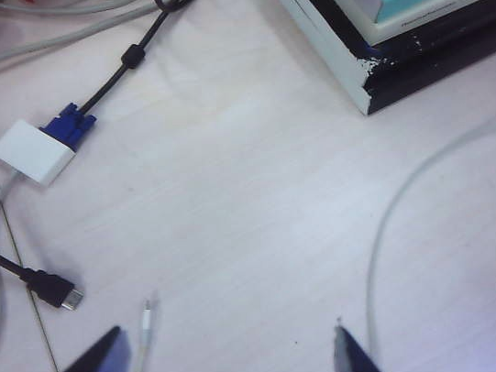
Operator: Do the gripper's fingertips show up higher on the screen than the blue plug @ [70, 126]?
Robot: no
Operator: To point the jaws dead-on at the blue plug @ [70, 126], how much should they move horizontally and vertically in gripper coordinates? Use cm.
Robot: left: 17.0 centimeters, down: 6.4 centimeters
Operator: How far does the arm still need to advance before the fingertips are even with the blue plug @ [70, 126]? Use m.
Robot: 0.281 meters
